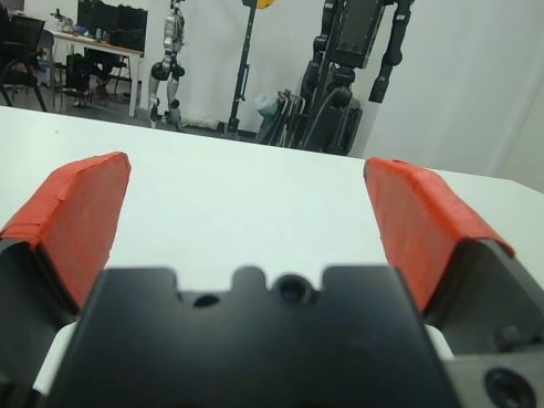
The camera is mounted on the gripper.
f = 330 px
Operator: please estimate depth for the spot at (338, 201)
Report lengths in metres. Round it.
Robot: 0.5 m
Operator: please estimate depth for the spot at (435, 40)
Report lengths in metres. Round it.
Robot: 2.8 m
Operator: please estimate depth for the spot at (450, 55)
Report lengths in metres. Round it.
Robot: 2.9 m
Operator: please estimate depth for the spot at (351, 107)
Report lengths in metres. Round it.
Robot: 2.1 m
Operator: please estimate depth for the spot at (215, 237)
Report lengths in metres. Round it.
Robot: 0.3 m
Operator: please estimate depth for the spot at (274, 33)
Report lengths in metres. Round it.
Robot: 3.1 m
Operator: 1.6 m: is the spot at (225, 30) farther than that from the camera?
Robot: Yep
